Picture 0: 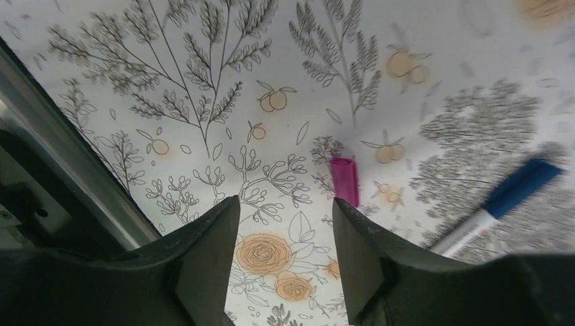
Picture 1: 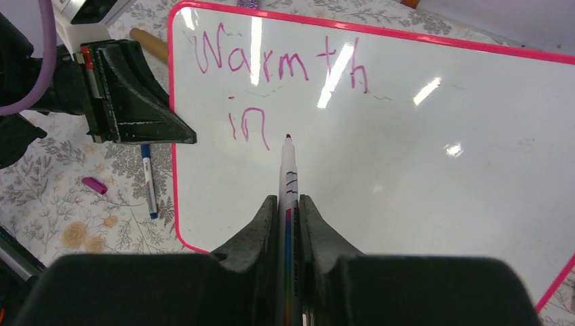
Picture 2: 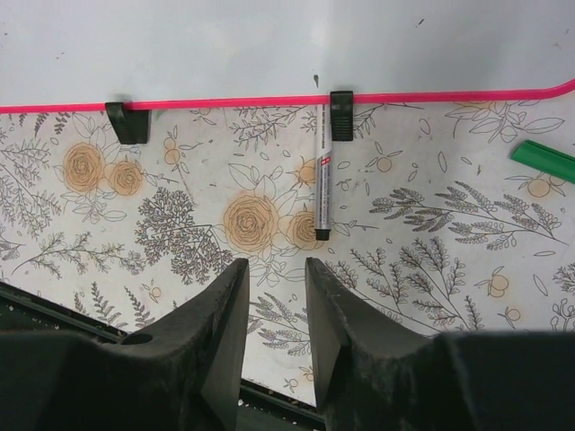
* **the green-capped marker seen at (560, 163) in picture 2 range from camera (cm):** 21.8
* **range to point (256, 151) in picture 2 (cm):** 27.0
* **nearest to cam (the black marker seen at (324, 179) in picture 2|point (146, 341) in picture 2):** point (146, 341) in picture 2
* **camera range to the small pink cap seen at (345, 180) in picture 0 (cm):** 16.4
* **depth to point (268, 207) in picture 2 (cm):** 26.8
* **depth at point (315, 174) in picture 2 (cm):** 26.0
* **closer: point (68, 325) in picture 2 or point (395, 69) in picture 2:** point (395, 69) in picture 2
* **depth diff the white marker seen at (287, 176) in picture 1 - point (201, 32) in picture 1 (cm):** -12.2
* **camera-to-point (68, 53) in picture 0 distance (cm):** 13.5
